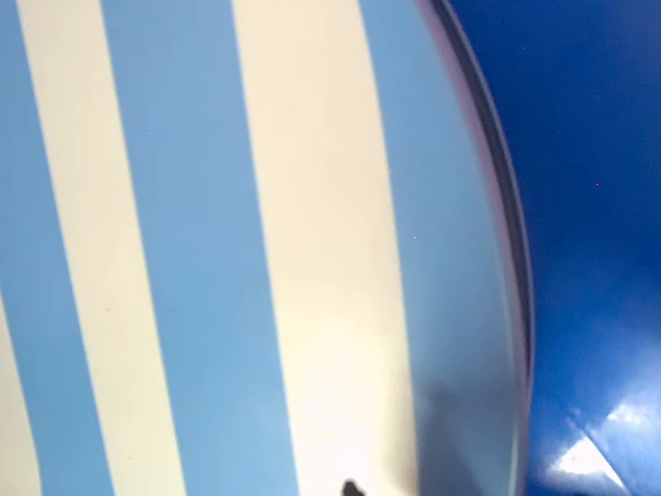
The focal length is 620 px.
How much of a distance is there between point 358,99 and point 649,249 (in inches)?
2.38

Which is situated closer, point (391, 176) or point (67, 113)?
point (391, 176)

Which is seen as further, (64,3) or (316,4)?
(64,3)

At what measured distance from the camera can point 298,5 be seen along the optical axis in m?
0.091

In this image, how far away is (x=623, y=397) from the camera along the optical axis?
0.116 meters

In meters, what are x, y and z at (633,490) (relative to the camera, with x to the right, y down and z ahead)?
(0.062, 0.046, 0.120)

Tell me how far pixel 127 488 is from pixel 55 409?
0.093 ft

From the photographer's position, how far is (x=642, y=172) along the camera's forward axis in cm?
10.2

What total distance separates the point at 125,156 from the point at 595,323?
0.321 ft

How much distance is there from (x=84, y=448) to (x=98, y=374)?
0.076 feet

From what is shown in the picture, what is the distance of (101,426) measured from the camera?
166 mm

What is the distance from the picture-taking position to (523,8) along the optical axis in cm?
10.9

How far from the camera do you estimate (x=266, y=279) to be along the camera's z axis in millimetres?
113

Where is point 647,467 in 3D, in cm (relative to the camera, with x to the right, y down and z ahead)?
(6.3, 4.1, 11.7)

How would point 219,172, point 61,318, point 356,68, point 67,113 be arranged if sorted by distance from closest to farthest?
1. point 356,68
2. point 219,172
3. point 67,113
4. point 61,318

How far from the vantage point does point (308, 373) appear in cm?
11.2

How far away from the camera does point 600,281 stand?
4.46 inches

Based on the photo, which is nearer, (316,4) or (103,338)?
(316,4)

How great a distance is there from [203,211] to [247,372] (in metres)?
0.029

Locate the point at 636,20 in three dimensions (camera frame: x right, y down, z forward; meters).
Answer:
(0.053, -0.037, 0.095)

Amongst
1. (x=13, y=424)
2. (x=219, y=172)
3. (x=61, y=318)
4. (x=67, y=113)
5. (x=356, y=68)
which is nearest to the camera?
(x=356, y=68)

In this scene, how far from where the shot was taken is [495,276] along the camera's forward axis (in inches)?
3.18

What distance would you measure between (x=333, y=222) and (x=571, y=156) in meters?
0.048
